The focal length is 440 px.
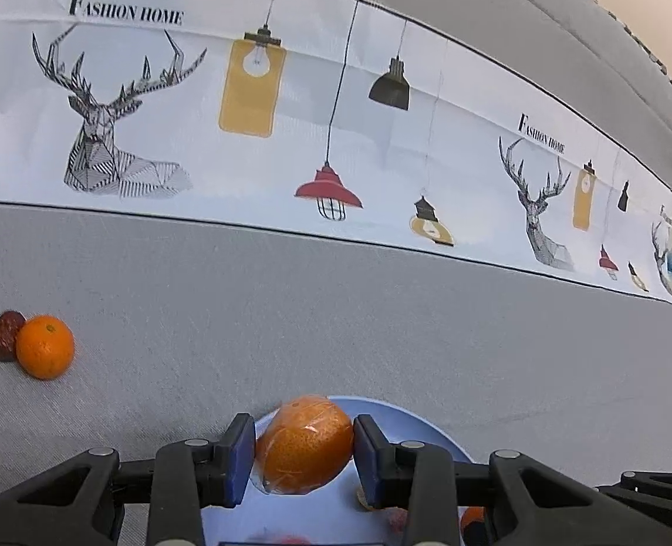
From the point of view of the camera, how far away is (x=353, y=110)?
19.44 inches

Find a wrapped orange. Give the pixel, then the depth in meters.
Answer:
(305, 446), 0.137 meters

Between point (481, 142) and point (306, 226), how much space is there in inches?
12.44

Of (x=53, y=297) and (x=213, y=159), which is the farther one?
(x=213, y=159)

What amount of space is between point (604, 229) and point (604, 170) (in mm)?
119

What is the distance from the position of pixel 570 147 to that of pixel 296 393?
657 mm

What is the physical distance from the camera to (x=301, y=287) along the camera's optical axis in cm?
36.7

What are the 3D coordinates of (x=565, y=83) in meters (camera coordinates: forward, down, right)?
(0.611, -0.326, 0.385)

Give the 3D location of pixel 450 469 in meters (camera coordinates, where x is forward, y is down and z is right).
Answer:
(0.089, 0.043, 0.026)

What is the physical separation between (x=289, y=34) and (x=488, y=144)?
1.050 feet

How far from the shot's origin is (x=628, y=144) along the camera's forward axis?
0.736 meters

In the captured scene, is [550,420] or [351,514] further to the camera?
[550,420]

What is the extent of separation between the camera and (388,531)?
23.1 centimetres

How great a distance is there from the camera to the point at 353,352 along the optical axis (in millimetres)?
336

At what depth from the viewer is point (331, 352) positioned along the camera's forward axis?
0.327 meters

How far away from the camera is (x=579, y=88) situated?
627 mm

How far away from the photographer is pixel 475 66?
54.1 centimetres

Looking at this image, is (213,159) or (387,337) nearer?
(387,337)
